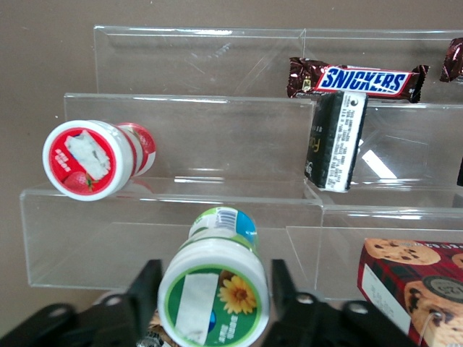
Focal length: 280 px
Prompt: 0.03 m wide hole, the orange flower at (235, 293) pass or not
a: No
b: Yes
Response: b

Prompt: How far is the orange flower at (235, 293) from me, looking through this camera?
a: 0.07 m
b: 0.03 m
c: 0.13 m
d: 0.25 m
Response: c

